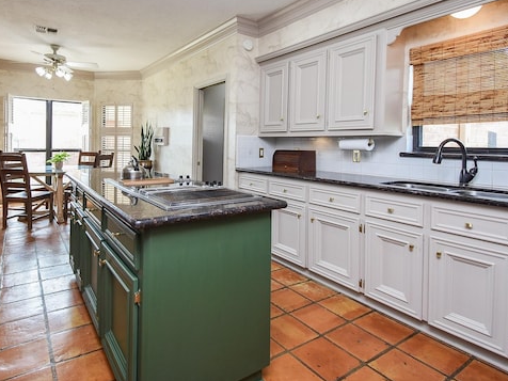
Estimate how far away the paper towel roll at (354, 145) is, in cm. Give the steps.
Opposite edges: (338, 144), (375, 144)
True span ≈ 32.4 cm
Span in the image = 375 - 338 = 37 px
Focal length ≈ 320 px
Depth = focal length · true span / span in the image = 320 · 32.4 / 37 = 280.2 cm
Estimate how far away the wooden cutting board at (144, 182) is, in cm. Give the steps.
Opposite edges: (122, 183), (174, 180)
True span ≈ 35.5 cm
Span in the image = √((174 - 122)² + (183 - 180)²) = 52 px
Depth = focal length · true span / span in the image = 320 · 35.5 / 52 = 218.5 cm
